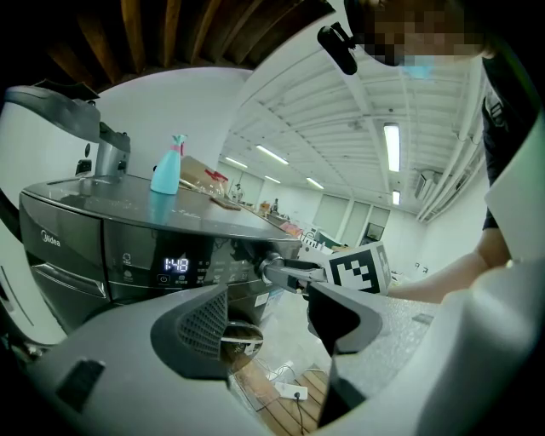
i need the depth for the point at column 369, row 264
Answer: roughly 118 mm
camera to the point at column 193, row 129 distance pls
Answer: roughly 1168 mm
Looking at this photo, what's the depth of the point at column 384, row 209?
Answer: roughly 4228 mm
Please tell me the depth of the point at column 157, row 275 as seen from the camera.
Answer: roughly 132 mm
